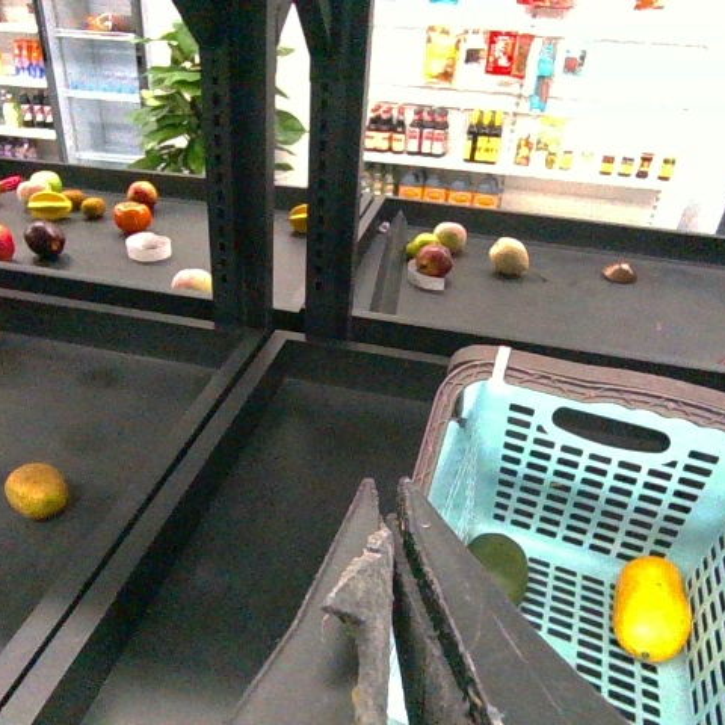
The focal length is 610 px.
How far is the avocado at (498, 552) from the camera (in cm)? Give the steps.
Real size ≈ 6.2 cm
Edge pixels: (482, 533), (527, 586)
Size in pixels = √((527 - 482)² + (586 - 533)²) = 70 px
Distance from the camera = focal length × real size / size in pixels = 610 × 6.2 / 70 = 54.0 cm
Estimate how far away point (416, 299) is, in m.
1.221
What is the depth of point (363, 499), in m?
0.096
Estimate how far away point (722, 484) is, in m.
0.548
